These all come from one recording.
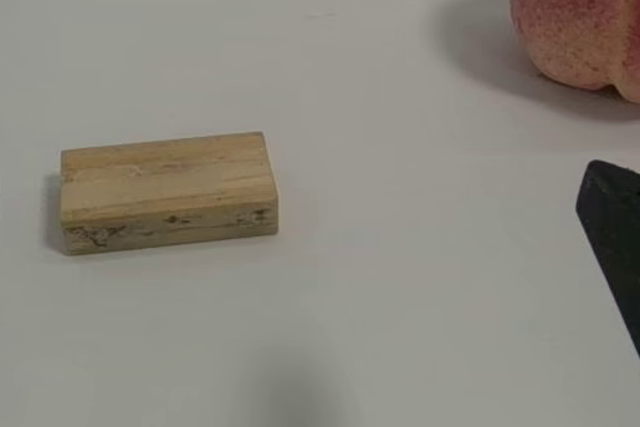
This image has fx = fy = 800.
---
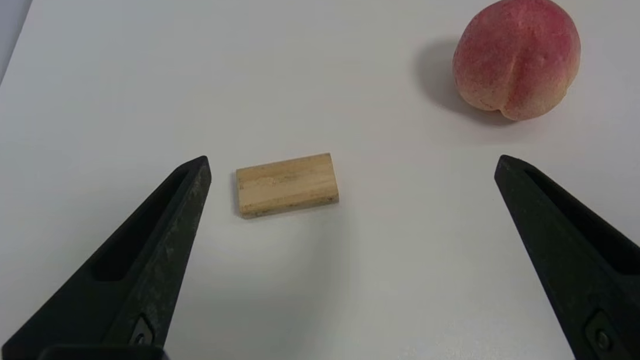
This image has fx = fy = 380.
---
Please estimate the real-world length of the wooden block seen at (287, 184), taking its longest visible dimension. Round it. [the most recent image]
The length of the wooden block seen at (287, 184) is about 6 cm.
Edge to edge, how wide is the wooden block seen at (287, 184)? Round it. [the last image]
Edge to edge, the wooden block seen at (287, 184) spans 3 cm.
